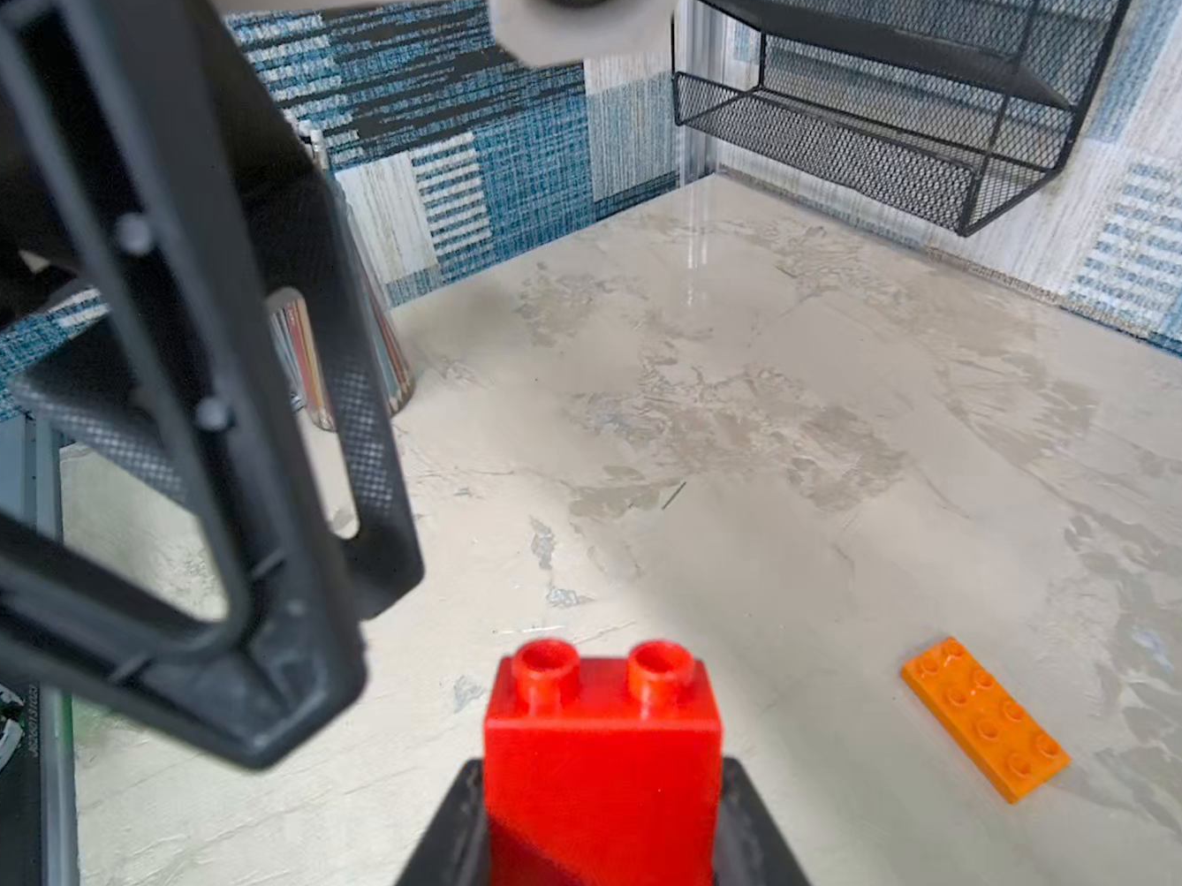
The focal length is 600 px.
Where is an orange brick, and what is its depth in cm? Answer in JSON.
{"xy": [1006, 743], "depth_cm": 26.5}
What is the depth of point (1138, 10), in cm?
40.8
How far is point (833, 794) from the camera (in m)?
0.27
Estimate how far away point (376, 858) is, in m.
0.26
